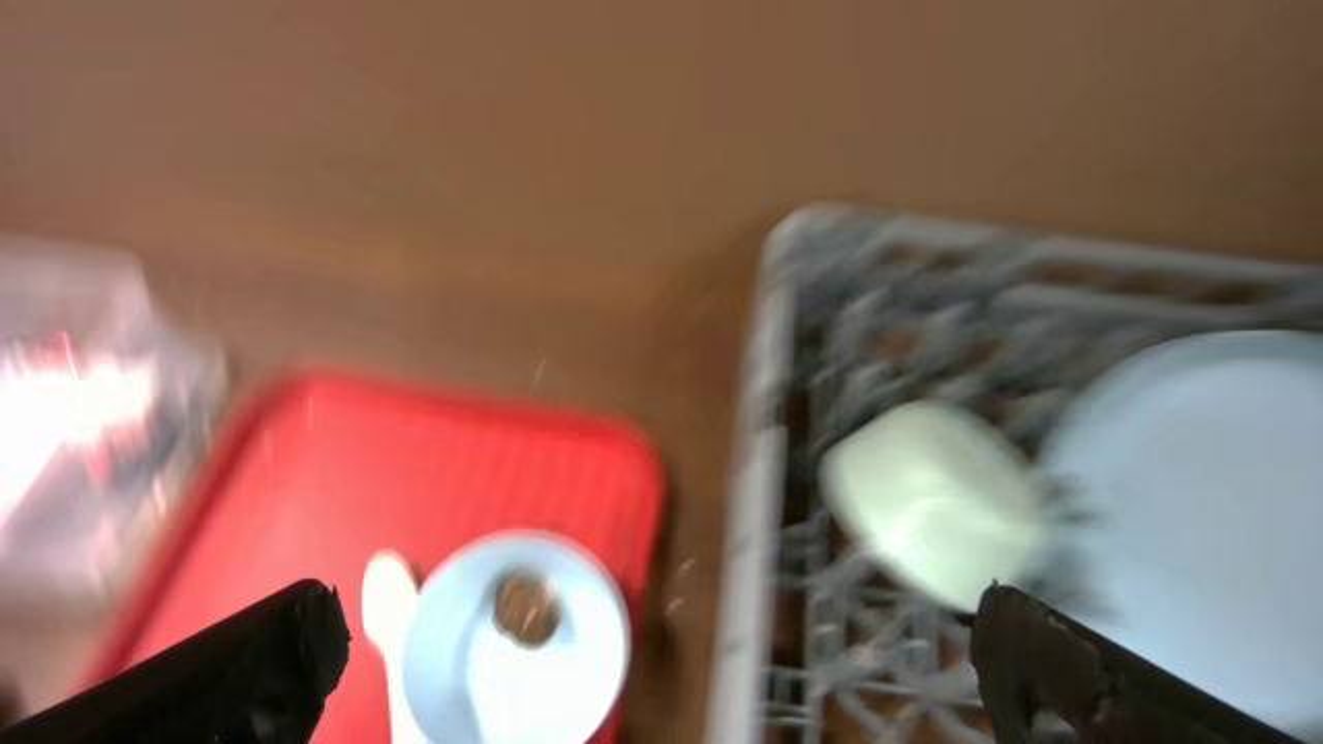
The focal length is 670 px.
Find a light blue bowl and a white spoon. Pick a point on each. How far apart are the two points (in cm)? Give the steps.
Light blue bowl: pixel (493, 691), depth ≈ 37.6 cm
White spoon: pixel (387, 577), depth ≈ 40.2 cm
Offset across the image ≈ 8.9 cm
Depth offset = 40.2 - 37.6 = 2.6 cm
Total distance = √(offset across the image² + depth offset²) = √(8.9² + 2.6²) = 9.3 cm
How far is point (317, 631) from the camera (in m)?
0.088
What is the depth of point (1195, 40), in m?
0.318
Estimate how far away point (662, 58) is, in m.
0.375
